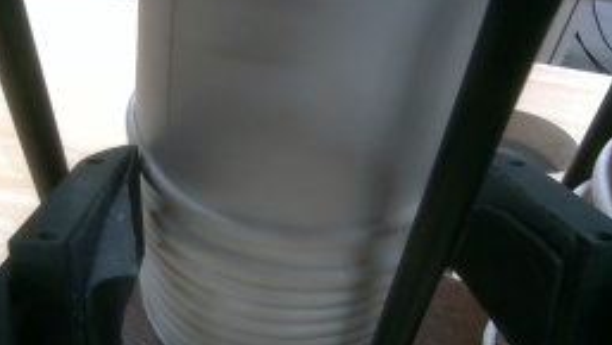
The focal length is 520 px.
I'd like the distance from the camera to point (x=148, y=193).
89 millimetres
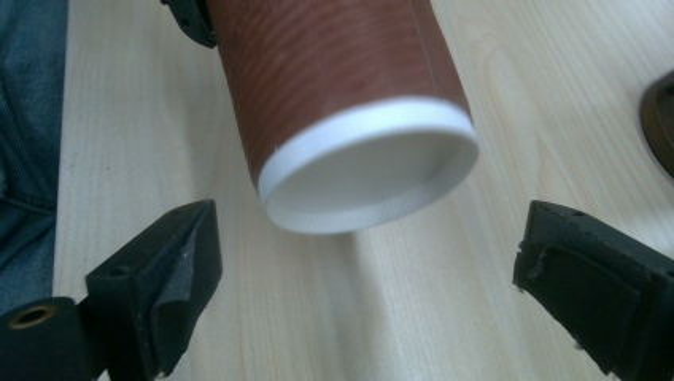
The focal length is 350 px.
I'd like the distance from the camera to point (x=601, y=19).
258 millimetres
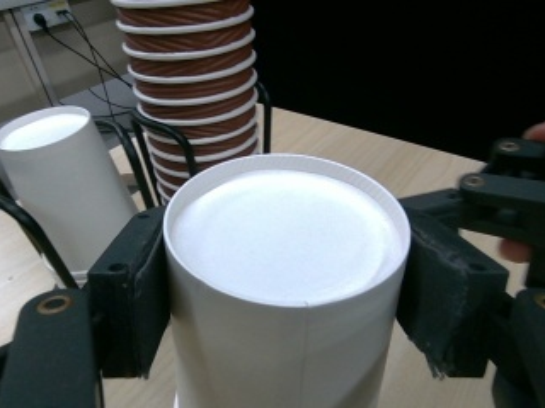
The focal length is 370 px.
I'd like the distance from the camera to point (x=62, y=243).
216 millimetres
